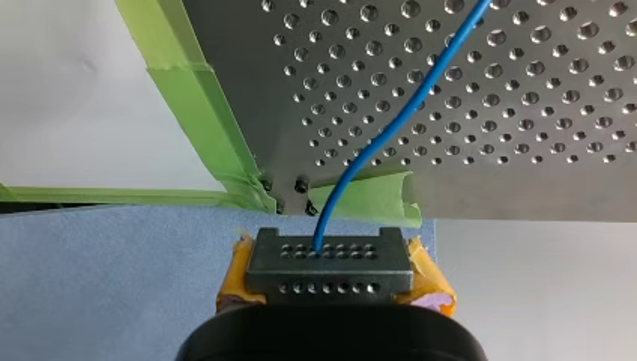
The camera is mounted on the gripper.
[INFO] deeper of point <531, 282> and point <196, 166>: Point <531, 282>.
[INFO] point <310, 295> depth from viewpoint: 11.6 cm.
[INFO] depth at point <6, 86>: 33.2 cm.
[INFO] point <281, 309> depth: 8.5 cm.
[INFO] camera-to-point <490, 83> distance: 24.9 cm.
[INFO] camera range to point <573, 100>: 25.0 cm.
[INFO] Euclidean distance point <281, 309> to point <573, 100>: 23.2 cm.
